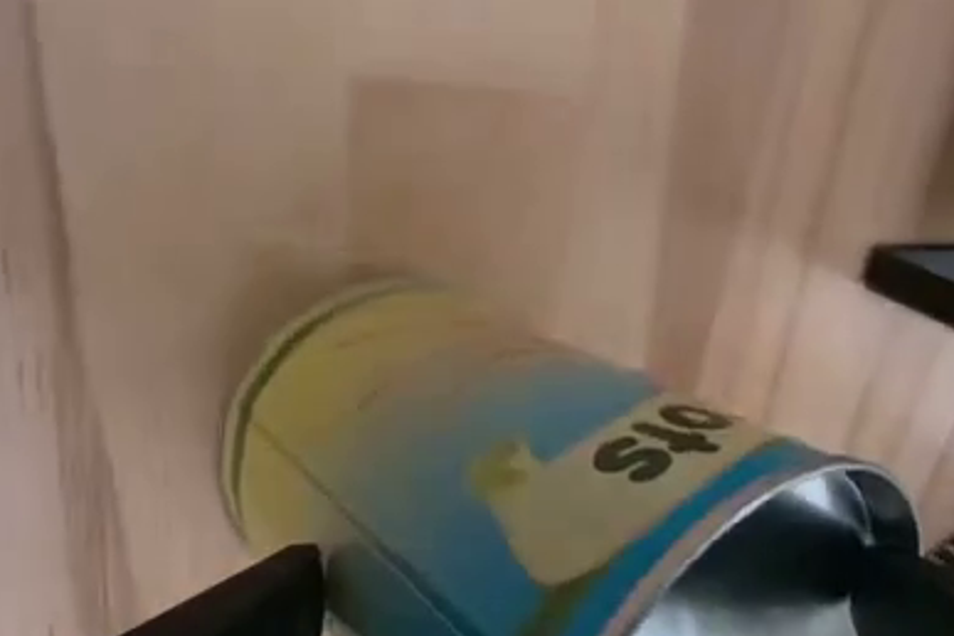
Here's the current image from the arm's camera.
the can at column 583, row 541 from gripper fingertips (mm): 29
